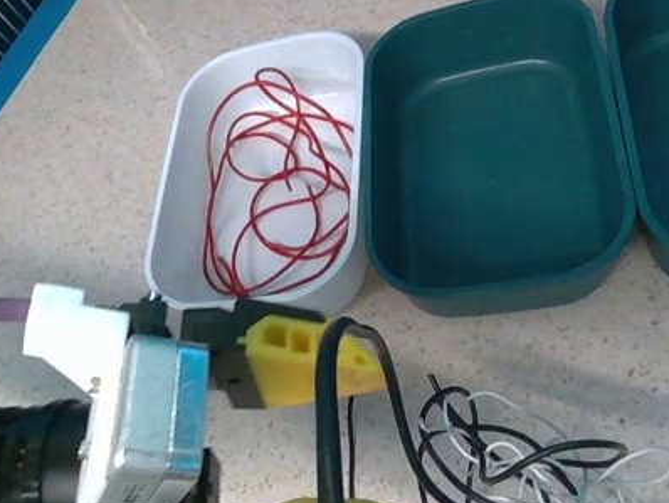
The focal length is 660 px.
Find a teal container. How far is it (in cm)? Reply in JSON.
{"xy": [501, 199], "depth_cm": 48.2}
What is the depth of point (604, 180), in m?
0.44
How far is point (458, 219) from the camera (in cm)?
48.6
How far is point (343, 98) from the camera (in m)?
0.57
